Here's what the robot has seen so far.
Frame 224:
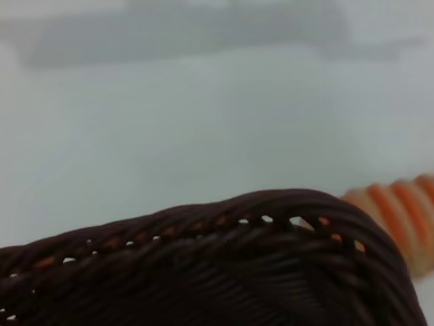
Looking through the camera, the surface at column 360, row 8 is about 0.576 m away.
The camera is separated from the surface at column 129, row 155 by 0.469 m.
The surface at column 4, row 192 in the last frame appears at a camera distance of 0.445 m.
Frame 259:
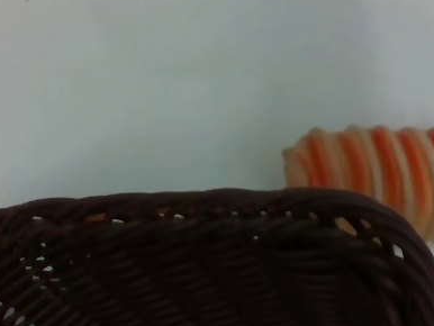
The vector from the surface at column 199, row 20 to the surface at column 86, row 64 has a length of 0.073 m.
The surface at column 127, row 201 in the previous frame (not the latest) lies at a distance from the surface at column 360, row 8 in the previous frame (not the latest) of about 0.270 m.
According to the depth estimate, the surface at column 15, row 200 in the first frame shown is 0.442 m from the camera.
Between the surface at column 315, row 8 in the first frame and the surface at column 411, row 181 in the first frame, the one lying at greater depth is the surface at column 315, row 8 in the first frame.
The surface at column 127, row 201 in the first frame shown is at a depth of 0.446 m.
